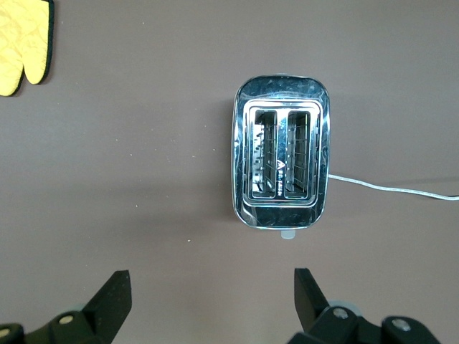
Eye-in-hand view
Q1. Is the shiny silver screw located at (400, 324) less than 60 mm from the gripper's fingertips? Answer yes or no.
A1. No

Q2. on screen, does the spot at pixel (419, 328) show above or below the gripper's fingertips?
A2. Below

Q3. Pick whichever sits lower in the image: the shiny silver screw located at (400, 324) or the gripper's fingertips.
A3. The shiny silver screw located at (400, 324)

